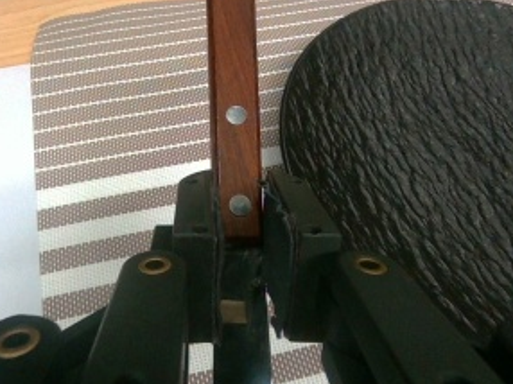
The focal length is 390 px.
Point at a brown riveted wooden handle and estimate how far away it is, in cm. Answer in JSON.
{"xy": [232, 56], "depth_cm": 9.7}
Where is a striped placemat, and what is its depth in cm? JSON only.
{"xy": [119, 74], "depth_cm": 23.6}
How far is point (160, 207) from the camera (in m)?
0.198
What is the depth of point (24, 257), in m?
0.186
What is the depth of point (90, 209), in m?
0.197
